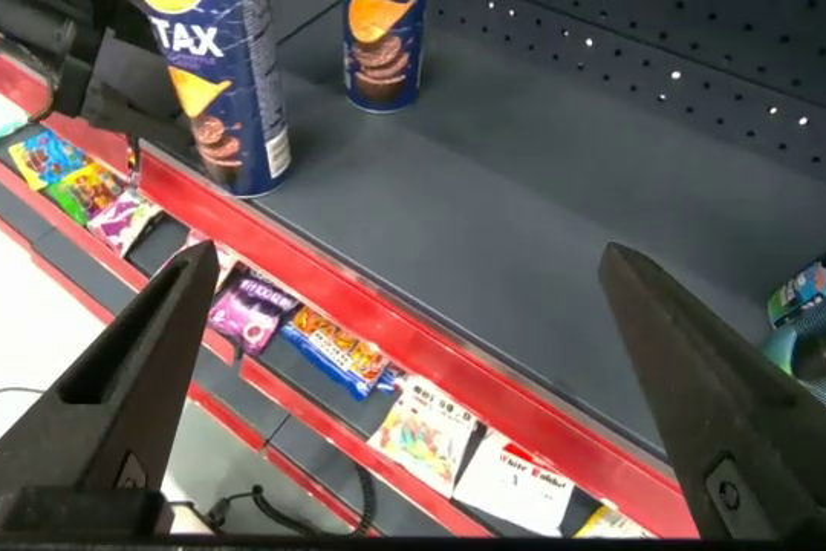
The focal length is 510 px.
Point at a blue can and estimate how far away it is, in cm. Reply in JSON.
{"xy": [214, 32], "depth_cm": 25.8}
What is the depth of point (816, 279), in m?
0.284
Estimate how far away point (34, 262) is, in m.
1.341
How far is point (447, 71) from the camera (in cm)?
46.9
